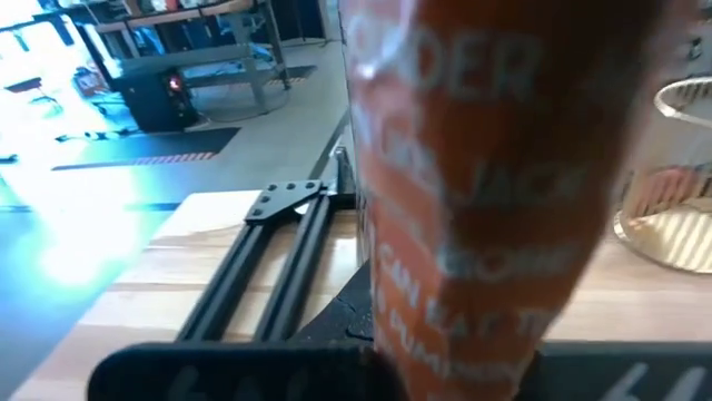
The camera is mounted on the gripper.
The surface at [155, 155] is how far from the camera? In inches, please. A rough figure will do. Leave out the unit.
105
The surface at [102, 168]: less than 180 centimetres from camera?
No.
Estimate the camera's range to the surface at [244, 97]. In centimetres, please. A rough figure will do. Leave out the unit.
336
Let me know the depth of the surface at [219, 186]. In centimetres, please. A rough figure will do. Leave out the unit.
211
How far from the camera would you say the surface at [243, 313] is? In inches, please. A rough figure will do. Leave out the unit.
11
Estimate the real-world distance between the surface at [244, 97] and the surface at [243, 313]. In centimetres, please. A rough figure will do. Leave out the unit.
342
